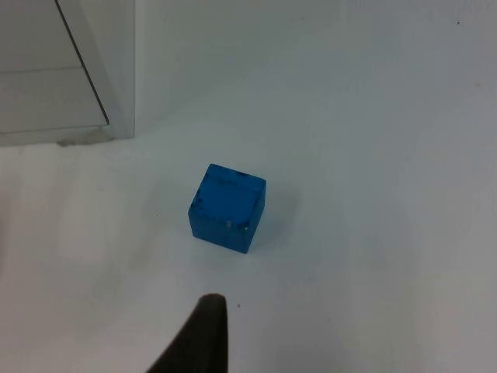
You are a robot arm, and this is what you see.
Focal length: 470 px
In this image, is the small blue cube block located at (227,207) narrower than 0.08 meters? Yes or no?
Yes
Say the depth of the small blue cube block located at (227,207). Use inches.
Around 14.7 inches
